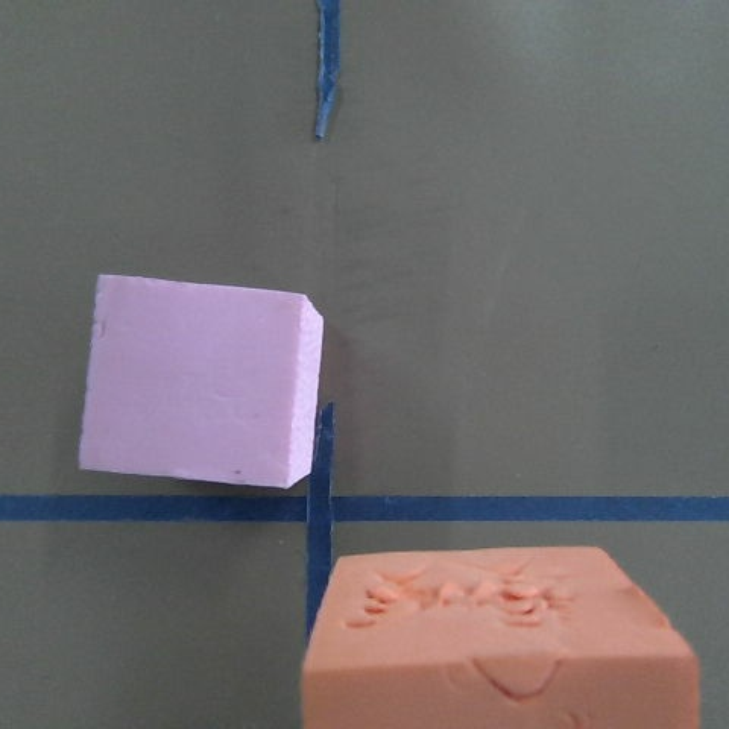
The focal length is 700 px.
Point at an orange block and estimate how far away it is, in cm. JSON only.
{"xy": [497, 638], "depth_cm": 12.2}
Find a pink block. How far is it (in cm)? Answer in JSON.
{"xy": [202, 381], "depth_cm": 21.8}
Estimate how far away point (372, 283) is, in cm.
28.3
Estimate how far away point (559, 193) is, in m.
0.290
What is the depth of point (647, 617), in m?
0.137
